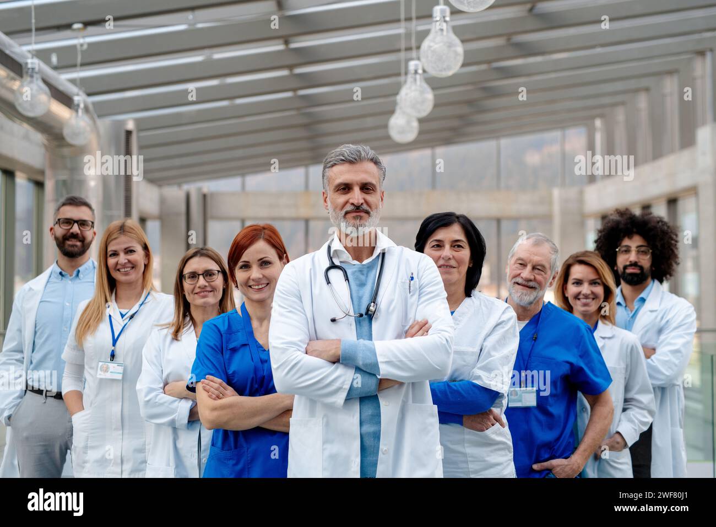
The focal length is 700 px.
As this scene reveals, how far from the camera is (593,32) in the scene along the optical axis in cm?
963

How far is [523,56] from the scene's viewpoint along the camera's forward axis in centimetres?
998

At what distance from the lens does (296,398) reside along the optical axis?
2.47 meters

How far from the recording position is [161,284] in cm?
1480

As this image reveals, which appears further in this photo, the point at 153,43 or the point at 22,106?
the point at 153,43

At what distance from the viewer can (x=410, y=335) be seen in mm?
2412

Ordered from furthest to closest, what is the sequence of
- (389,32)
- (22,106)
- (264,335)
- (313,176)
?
(313,176) > (389,32) > (22,106) > (264,335)

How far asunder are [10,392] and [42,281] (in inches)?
23.9

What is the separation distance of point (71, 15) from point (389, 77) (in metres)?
4.76

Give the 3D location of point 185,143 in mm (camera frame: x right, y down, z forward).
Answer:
(-2976, -2074, 12023)

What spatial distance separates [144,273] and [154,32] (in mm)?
5174

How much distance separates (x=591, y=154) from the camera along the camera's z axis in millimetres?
16484

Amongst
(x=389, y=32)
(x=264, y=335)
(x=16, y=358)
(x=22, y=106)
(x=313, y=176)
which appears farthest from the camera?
(x=313, y=176)

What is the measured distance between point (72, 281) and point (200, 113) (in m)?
7.21

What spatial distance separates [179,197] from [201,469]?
522 inches

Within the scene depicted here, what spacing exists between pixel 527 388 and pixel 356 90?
804 centimetres

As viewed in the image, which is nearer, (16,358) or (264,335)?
(264,335)

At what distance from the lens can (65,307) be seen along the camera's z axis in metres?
3.76

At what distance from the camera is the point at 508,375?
8.72ft

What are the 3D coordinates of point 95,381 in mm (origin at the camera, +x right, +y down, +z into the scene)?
(-1276, 571, 3385)

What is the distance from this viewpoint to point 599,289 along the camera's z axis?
351 cm

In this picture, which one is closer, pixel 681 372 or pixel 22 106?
pixel 681 372

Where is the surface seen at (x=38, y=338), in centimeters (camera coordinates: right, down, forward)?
(-172, 40, 376)
